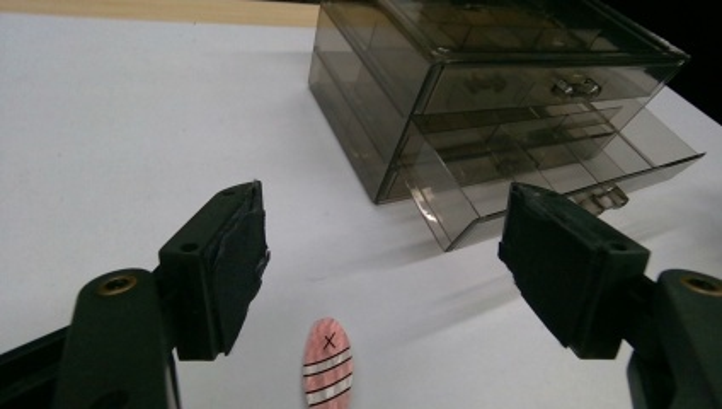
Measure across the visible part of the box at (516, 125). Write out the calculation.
True size ≈ 25.7 cm
Edges: (331, 125), (663, 125)
Size in pixels = 663 - 331 = 332 px
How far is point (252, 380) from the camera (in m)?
0.156
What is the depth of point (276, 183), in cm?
23.2
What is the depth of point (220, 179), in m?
0.223
